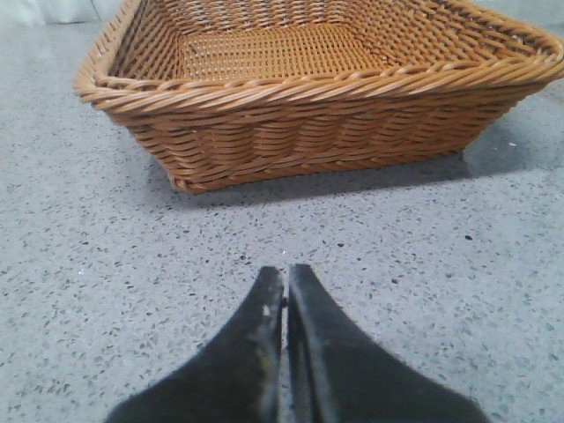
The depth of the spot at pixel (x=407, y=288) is 17.7 centimetres.
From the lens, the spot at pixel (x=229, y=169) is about 22.2 centimetres away.
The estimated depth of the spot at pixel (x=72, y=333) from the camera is 16.1 centimetres.
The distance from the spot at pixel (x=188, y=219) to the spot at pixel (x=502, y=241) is 14.8 centimetres.
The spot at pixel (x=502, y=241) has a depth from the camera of 20.0 centimetres.
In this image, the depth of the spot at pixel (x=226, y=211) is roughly 21.9 centimetres.
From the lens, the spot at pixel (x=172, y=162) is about 21.7 centimetres away.
